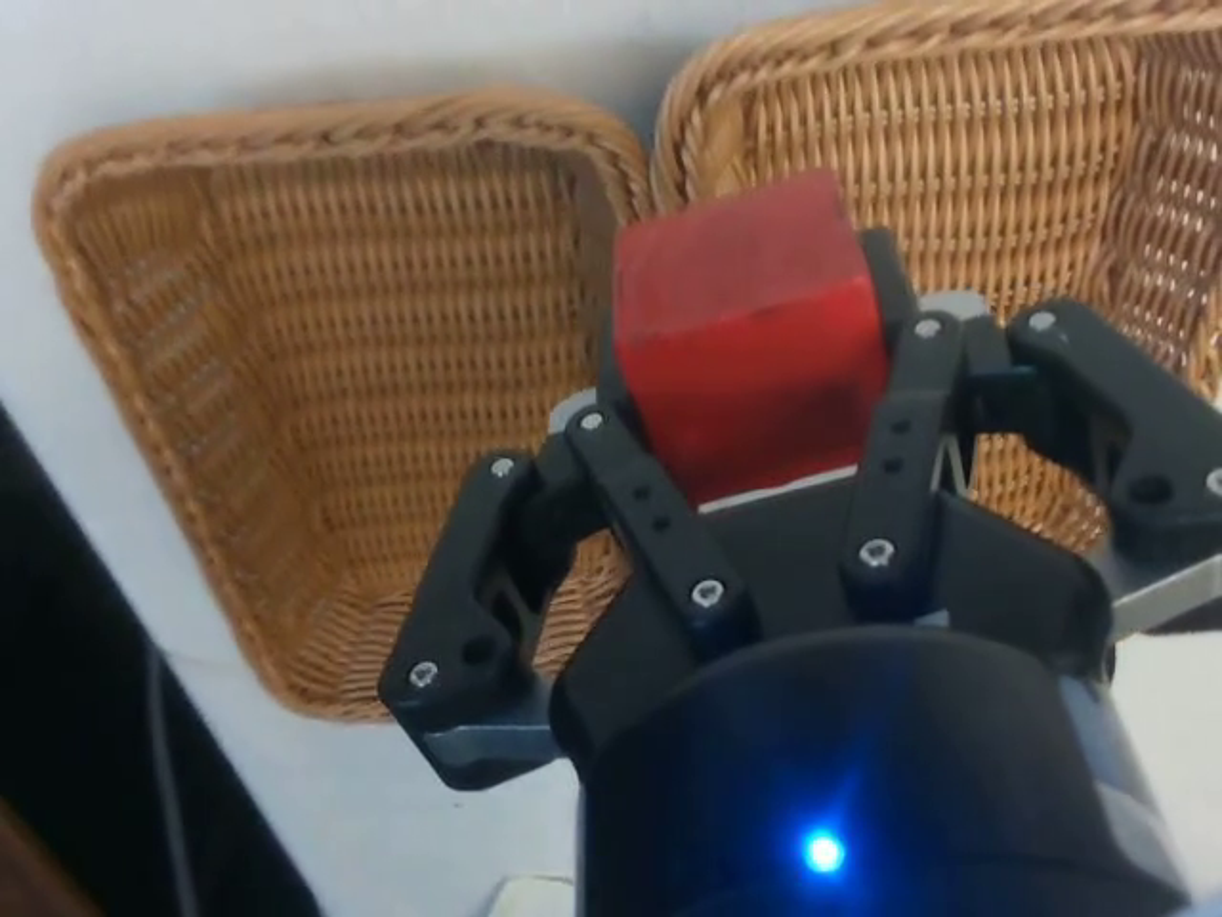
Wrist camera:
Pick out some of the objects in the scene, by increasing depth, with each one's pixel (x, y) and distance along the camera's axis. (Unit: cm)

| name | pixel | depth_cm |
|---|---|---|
| brown wicker basket | [1016, 153] | 40.3 |
| brown wicker basket | [310, 325] | 45.8 |

